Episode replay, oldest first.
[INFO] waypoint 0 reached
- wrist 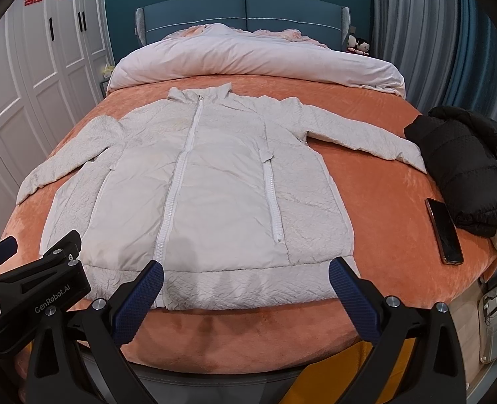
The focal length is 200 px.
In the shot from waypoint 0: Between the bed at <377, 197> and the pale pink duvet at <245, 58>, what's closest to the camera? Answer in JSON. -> {"answer": "bed"}
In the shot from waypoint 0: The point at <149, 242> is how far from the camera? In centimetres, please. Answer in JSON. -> {"answer_cm": 22.5}
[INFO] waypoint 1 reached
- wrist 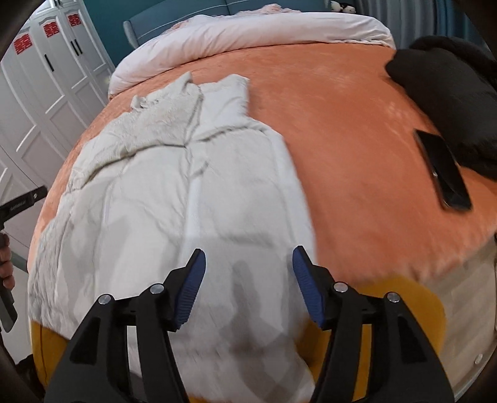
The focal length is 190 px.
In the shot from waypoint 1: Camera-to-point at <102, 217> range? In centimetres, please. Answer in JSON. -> {"answer_cm": 21.4}
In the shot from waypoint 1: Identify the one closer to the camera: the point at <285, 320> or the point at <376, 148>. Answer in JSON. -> {"answer": "point at <285, 320>"}
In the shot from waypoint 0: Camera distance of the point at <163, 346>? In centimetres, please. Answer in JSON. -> {"answer_cm": 17.8}
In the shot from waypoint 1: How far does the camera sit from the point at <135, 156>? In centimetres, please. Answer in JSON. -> {"answer_cm": 27.1}
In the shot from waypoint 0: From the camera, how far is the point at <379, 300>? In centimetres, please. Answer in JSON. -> {"answer_cm": 6.8}
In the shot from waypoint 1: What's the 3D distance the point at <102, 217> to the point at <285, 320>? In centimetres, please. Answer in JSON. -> {"answer_cm": 26.0}
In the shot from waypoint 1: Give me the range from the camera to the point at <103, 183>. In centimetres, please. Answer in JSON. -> {"answer_cm": 25.4}
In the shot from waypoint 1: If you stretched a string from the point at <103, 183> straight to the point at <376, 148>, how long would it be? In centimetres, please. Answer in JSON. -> {"answer_cm": 43.2}
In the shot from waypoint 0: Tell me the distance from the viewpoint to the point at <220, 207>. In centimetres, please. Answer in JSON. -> {"answer_cm": 26.1}
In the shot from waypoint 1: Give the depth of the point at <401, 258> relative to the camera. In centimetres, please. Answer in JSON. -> {"answer_cm": 14.5}
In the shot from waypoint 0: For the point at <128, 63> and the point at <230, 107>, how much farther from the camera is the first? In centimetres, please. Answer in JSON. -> {"answer_cm": 25.1}
